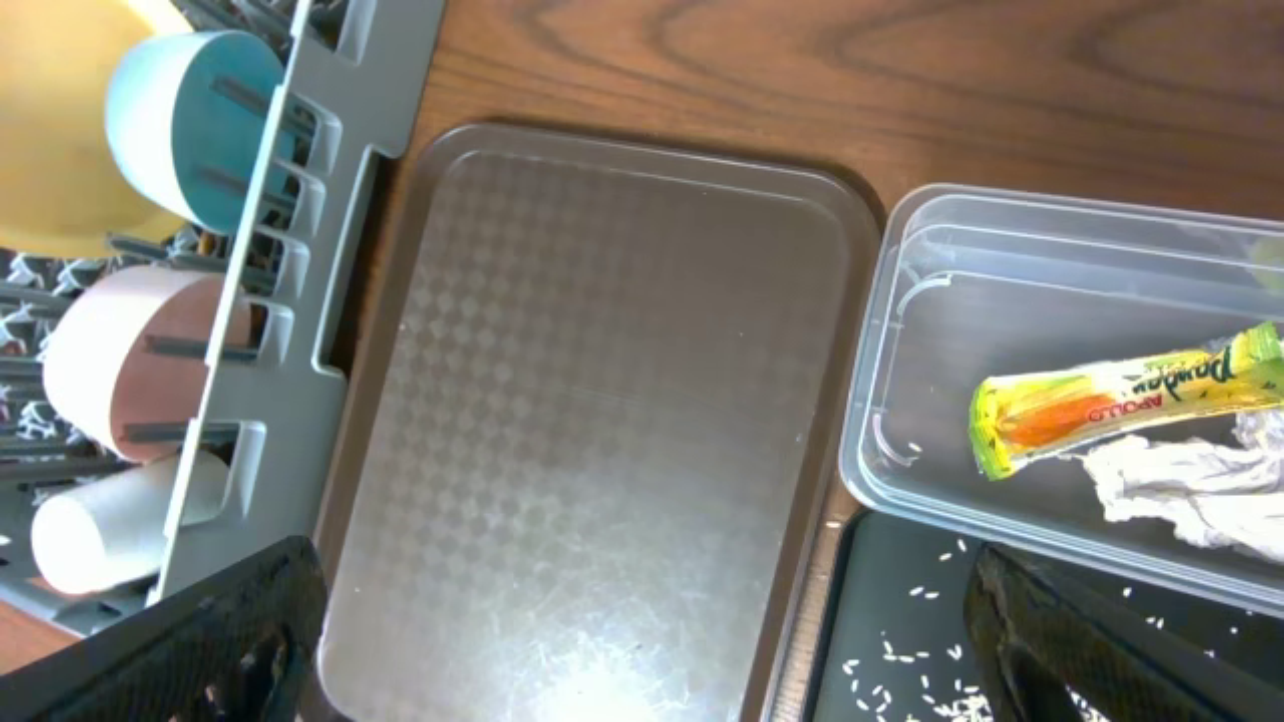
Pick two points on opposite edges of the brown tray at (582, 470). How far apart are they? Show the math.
True span ≈ 30.8 cm
Opposite edges: (349, 396), (821, 493)
Span in pixels = sqrt((821 - 349)^2 + (493 - 396)^2) = 482 px
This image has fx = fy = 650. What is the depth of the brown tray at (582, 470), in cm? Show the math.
Distance from the camera = focal length * true span / span in pixels = 650 * 30.8 / 482 = 41.5 cm
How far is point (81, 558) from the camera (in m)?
0.350
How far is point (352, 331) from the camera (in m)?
0.441
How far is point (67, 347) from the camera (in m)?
0.349
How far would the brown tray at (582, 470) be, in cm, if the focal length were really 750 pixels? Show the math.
Distance from the camera = focal length * true span / span in pixels = 750 * 30.8 / 482 = 47.9 cm
